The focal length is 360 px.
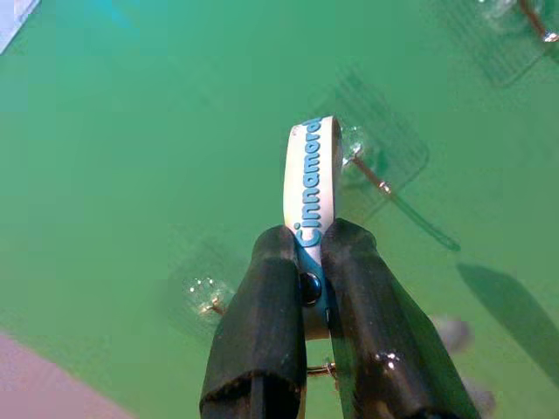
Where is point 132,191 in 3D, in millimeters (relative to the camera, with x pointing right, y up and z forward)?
(-66, 7, 157)

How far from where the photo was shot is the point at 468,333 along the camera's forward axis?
179mm

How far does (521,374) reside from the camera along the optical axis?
188 millimetres

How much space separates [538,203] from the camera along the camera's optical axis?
15.8 cm

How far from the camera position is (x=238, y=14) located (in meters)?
0.135

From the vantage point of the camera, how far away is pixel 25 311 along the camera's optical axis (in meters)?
0.174

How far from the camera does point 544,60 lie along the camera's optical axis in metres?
0.140

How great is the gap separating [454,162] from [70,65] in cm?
16.3

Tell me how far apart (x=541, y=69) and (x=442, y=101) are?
0.040 metres

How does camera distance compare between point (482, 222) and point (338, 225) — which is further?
point (482, 222)

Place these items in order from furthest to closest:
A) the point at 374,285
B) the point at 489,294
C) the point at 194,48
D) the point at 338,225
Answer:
1. the point at 489,294
2. the point at 194,48
3. the point at 338,225
4. the point at 374,285

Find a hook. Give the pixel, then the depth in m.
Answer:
(362,165), 0.154 m

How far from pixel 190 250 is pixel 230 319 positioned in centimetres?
10.5

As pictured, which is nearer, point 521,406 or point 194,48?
point 194,48

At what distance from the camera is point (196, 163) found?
15.3 cm

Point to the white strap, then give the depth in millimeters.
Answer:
(307,183), 99 millimeters

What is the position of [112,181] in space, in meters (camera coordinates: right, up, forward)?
(-0.075, 0.012, 0.155)

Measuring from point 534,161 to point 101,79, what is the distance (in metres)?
0.184

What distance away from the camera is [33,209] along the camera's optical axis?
159 mm
